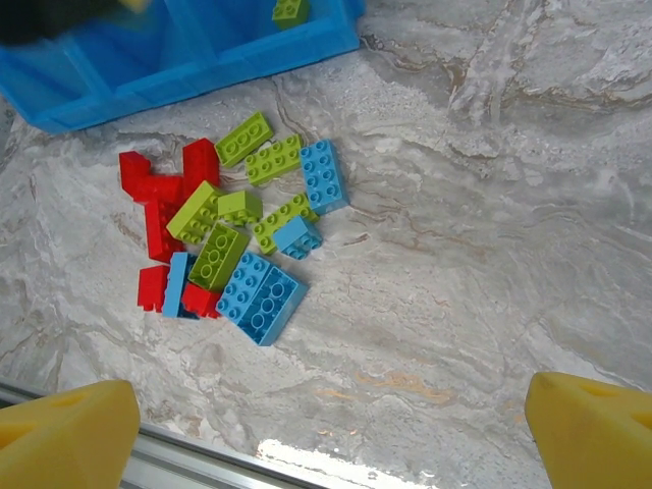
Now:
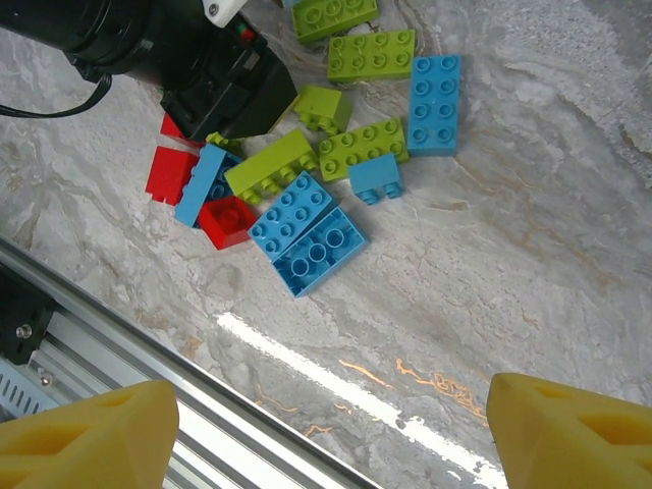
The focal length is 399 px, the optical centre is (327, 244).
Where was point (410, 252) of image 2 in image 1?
[339, 284]
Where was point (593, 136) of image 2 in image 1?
[435, 157]
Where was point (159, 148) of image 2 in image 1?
[142, 270]
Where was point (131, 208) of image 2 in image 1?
[131, 327]
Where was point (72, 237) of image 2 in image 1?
[89, 368]
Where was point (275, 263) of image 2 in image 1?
[239, 324]
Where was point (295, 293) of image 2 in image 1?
[259, 343]
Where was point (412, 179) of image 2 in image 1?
[325, 231]
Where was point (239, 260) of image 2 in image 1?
[218, 337]
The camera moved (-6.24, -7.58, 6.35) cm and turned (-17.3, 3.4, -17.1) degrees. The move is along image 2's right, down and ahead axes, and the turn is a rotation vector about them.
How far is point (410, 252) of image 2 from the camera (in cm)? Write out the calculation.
Match in image 1: (339, 284)
Lens distortion: small
Without the rotation = (339, 284) rotated by (17.3, -3.4, 17.1) degrees = (321, 162)
Shift in y = 162 - 252 = -90 px
Pixels from centre = 162 - 244 = -82 px
Depth = (focal length × move down - pixels from centre × move ahead) / shift = (399 × (-7.58) - (-82) × 6.35) / (-90) = (-3024.42 - (-520.7)) / (-90) = -2503.72 / (-90) = 27.8 cm
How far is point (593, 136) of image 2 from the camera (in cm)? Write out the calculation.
Match in image 1: (435, 157)
Lens distortion: small
Without the rotation = (435, 157) rotated by (17.3, -3.4, 17.1) degrees = (462, 60)
Shift in x = 462 - 593 = -131 px
Pixels from centre = 462 - 327 = 135 px
Depth = (focal length × move right - pixels from centre × move ahead) / shift = (399 × (-6.24) - 135 × 6.35) / (-131) = (-2489.76 - 857.25) / (-131) = -3347.01 / (-131) = 25.5 cm
